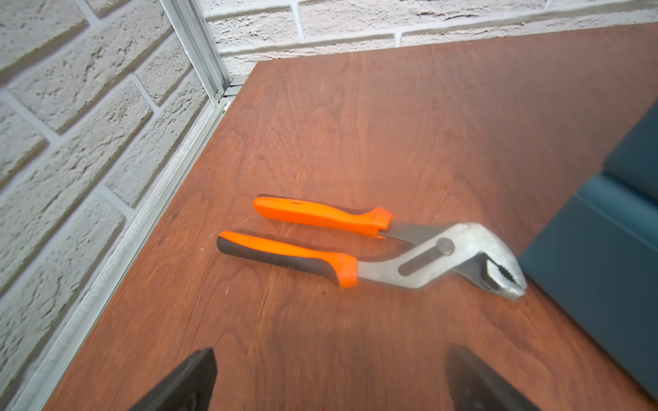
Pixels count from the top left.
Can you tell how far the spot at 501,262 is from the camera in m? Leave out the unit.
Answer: 0.14
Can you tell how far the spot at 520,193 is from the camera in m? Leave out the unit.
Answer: 0.19
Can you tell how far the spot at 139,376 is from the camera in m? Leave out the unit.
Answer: 0.16
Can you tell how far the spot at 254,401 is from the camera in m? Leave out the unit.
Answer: 0.14
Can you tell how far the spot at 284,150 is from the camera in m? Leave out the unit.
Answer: 0.27
